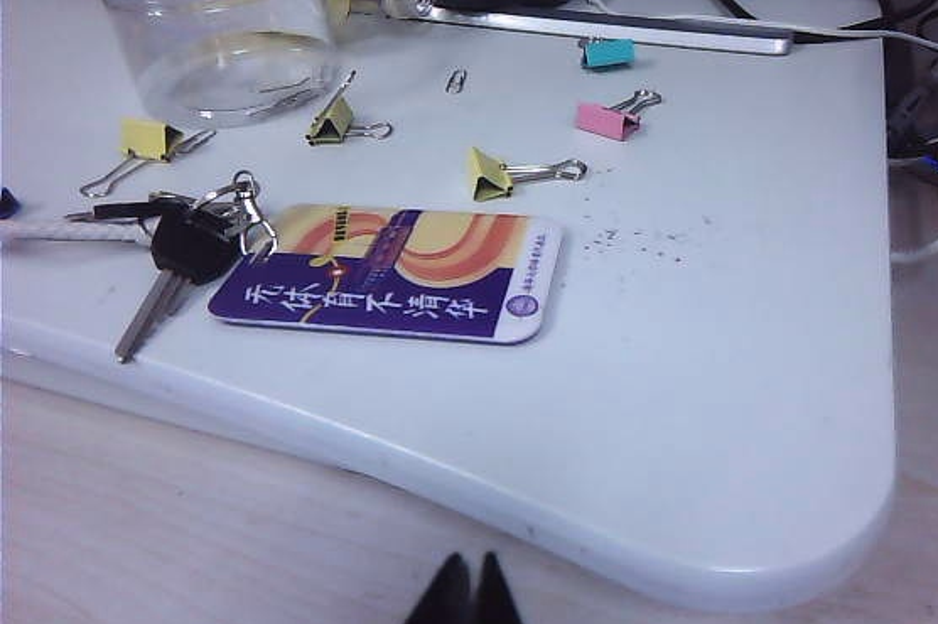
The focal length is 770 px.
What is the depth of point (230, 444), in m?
0.287
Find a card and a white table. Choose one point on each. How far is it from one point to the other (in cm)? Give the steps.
Card: at (387, 295), depth: about 25.3 cm
White table: at (726, 370), depth: about 22.7 cm
Difference in the image plane: about 10.8 cm
Depth difference = 25.3 - 22.7 = 2.6 cm
Distance = sqrt(difference in the image plane^2 + depth difference^2) = sqrt(10.8^2 + 2.6^2) = 11.1 cm
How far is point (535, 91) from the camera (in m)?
0.391
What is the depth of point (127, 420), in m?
0.298
